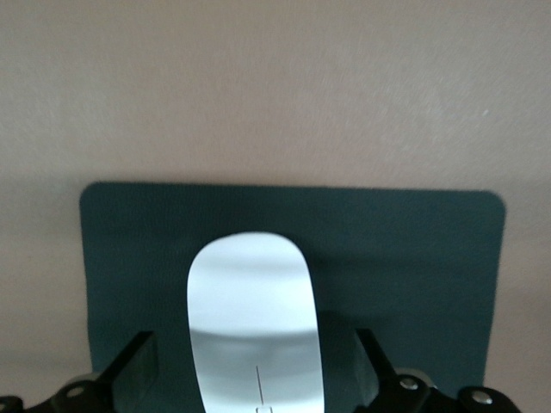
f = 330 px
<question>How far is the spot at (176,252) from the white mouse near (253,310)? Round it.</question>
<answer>0.05 m.</answer>
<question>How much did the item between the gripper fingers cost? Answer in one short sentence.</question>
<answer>I can't tell its price from the photo.</answer>
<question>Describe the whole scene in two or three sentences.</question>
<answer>A white computer mouse rests on a dark mouse pad with rounded corners, which lies on a plain beige surface. Two black gripper fingers with visible screws reach in from the bottom edge, one on each side of the mouse.</answer>
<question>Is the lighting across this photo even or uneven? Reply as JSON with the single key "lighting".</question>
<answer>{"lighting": "uneven"}</answer>
